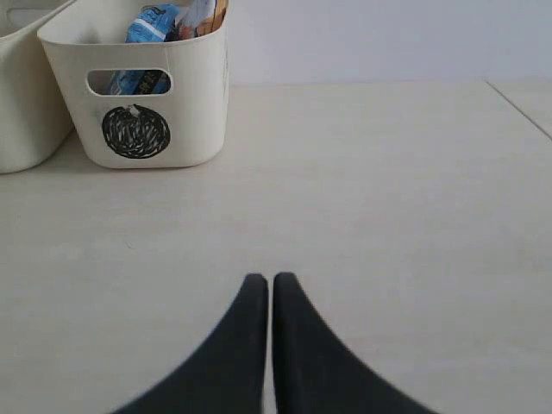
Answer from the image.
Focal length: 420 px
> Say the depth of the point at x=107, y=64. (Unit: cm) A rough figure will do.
39 centimeters.
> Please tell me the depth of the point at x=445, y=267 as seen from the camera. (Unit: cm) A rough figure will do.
35 centimeters.
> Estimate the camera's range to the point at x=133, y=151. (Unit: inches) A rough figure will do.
18 inches.
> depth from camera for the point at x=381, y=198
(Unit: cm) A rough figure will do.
42 centimeters.
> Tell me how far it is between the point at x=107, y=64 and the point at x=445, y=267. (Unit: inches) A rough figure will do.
13 inches.
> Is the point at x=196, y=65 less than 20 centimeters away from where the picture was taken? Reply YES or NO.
NO.
